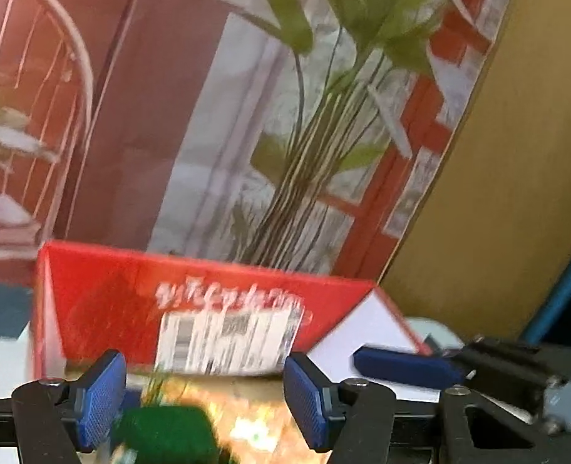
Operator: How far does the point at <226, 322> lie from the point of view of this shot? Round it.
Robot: 15 inches.
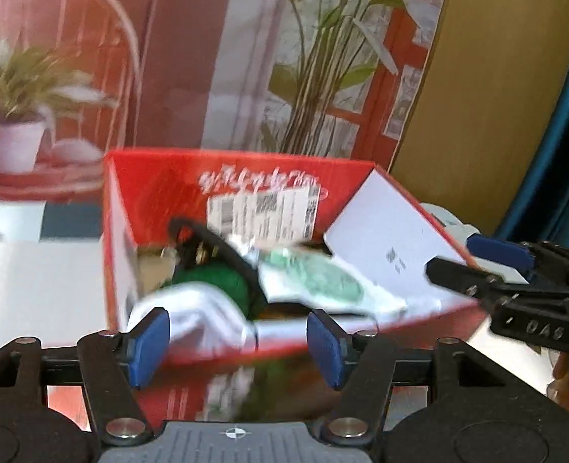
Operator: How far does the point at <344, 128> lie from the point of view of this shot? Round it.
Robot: 25 inches.
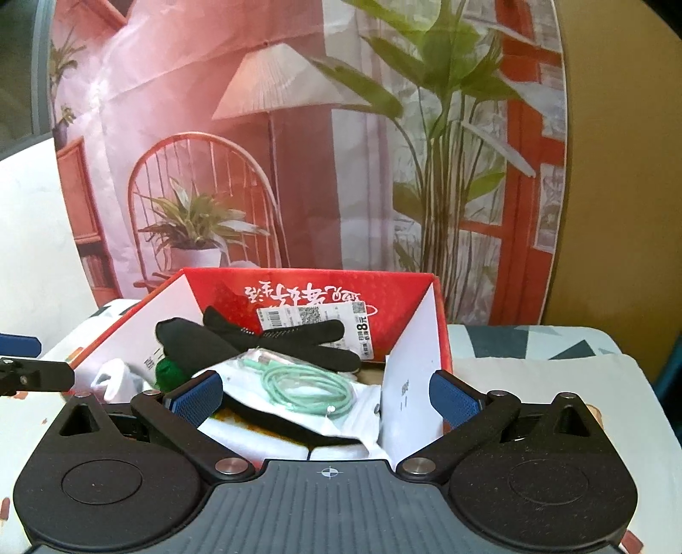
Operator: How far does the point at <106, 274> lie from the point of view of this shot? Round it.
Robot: 32 inches.
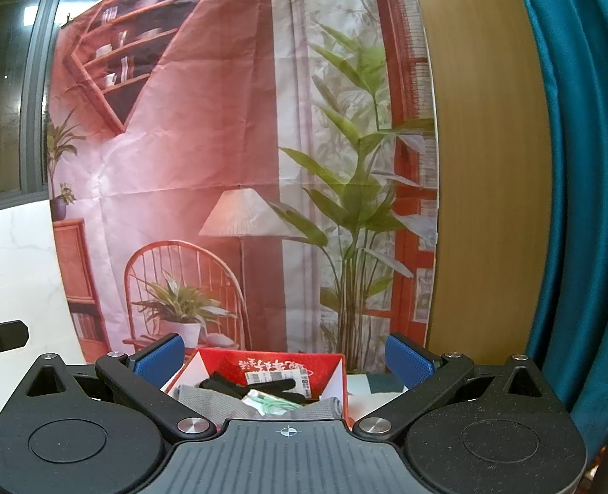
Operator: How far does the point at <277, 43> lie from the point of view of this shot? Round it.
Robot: 28 inches.
